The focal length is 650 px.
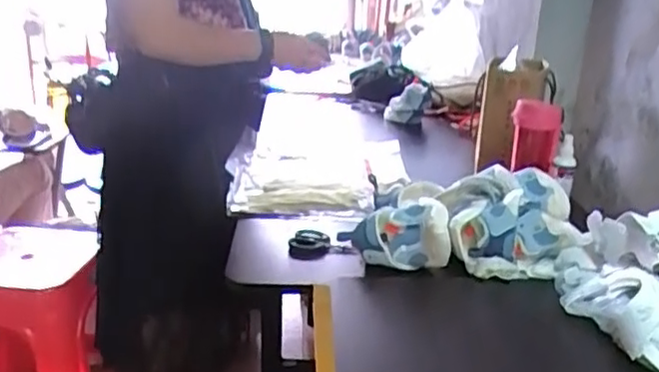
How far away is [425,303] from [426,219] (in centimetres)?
11.1

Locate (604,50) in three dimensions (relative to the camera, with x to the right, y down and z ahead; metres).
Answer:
(0.591, -0.290, 1.396)

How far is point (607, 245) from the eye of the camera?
0.811 m

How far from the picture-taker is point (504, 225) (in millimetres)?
886

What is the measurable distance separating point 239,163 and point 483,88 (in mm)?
518

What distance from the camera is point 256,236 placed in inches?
40.88

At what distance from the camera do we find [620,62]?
4.341 ft

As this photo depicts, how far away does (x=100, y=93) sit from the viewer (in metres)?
1.202

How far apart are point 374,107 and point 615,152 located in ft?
2.172

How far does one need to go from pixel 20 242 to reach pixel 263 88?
796 mm

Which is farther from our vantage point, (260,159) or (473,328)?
(260,159)

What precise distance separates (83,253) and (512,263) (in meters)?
0.981

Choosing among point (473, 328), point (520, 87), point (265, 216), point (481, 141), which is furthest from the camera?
point (481, 141)

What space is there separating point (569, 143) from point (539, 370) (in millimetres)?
461

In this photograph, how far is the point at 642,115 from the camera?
1.170m

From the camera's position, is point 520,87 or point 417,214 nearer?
point 417,214

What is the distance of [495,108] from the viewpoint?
4.158ft

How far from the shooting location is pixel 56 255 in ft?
4.827

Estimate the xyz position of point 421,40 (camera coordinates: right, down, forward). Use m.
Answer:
(0.303, -0.477, 2.136)

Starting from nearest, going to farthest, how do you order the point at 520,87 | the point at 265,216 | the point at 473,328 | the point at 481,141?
the point at 473,328
the point at 265,216
the point at 520,87
the point at 481,141

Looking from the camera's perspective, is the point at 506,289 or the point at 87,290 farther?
the point at 87,290

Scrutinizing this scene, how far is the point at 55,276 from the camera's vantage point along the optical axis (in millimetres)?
1442

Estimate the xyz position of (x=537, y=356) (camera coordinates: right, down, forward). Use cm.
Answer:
(25.2, 20.6, 78.7)
